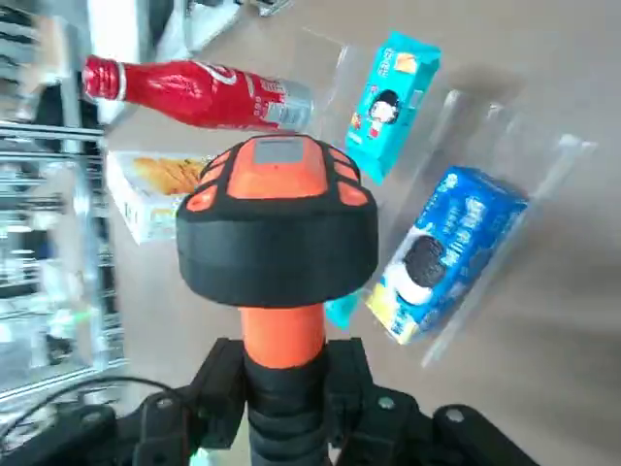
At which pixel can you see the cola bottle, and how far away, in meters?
(194, 90), 0.287 meters

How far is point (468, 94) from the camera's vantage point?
39.7 centimetres

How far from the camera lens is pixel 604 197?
319 millimetres

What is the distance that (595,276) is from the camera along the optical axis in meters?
0.329

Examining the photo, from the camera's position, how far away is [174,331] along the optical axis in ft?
3.624

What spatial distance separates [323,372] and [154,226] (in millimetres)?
226

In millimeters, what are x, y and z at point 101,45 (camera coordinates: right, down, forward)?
(-768, -695, 1347)

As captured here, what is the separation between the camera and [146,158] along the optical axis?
346 millimetres

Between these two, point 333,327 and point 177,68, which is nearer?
point 177,68

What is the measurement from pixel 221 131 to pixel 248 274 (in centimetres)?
76.1

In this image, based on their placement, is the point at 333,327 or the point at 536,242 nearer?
the point at 536,242

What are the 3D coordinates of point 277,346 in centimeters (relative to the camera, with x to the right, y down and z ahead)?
(-1.0, 3.2, 11.0)

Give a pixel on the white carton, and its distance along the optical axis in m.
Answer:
(159, 189), 0.308 m

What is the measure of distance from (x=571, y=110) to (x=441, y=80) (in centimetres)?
13.7

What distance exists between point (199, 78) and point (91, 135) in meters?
1.320

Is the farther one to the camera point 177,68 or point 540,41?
point 540,41

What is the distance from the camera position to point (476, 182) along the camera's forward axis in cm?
31.9

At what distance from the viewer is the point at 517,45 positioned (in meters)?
0.357

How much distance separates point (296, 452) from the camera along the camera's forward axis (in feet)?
0.398
